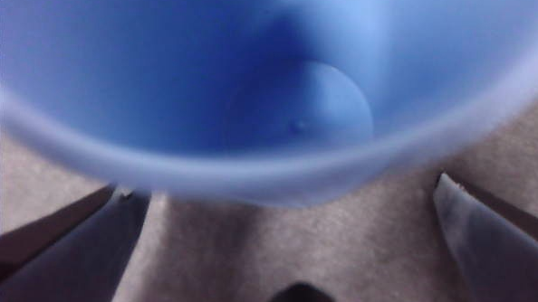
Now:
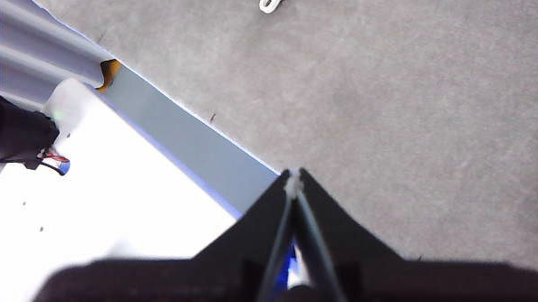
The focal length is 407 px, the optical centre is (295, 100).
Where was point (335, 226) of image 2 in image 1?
on the gripper
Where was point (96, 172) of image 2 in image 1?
out of view
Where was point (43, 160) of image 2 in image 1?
out of view
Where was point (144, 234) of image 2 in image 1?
out of view
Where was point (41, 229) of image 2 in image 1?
out of view
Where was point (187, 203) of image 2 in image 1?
out of view
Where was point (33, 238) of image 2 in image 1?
out of view
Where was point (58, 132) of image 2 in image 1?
out of view
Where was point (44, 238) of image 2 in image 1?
out of view
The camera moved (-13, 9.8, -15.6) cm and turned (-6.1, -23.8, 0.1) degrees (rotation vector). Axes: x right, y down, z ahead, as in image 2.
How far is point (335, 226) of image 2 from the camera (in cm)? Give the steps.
Match in image 1: it moves with the camera, so can't triangulate
Depth ~ 9.2 cm
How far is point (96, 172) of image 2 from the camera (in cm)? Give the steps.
Match in image 1: out of view, so can't triangulate
Depth ~ 43.6 cm
